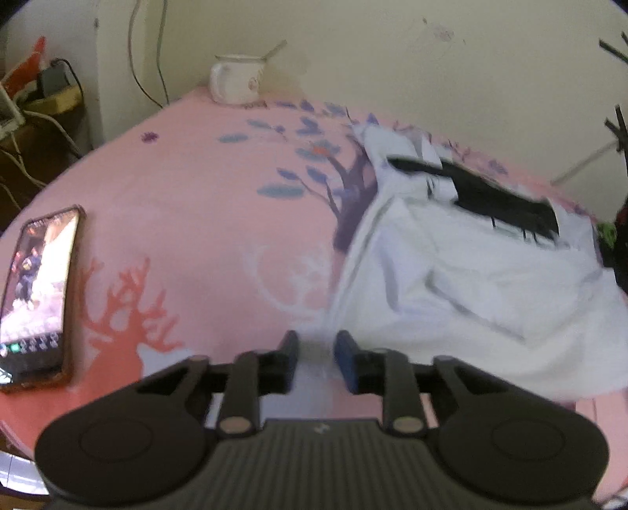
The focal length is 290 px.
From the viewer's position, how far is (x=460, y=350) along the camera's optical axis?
18.4 centimetres

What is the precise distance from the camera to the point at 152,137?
300 millimetres

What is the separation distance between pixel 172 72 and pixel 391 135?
46.9 cm

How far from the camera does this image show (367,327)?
183mm

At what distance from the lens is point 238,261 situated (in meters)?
0.199

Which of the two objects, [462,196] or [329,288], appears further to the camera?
[462,196]

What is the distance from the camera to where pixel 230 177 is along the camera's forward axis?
26.5cm

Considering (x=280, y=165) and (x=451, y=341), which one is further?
(x=280, y=165)

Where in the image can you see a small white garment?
(471, 283)

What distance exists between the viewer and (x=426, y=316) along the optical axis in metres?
0.197

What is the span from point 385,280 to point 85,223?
0.259 meters

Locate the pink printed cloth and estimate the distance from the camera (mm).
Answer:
(196,204), 229 mm

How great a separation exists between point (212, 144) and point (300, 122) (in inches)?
6.09

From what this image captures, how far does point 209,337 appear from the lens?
158mm

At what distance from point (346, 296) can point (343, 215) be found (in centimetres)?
8.9

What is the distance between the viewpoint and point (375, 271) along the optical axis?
21.5cm

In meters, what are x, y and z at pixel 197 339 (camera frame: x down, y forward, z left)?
(0.042, 0.156, 0.073)

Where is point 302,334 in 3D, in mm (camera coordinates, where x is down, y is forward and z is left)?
(40, 173, 12)

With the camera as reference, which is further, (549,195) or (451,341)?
(549,195)

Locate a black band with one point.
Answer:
(499,200)

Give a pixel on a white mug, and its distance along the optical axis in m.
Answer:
(235, 79), 0.384 m

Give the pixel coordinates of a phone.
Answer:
[37, 294]
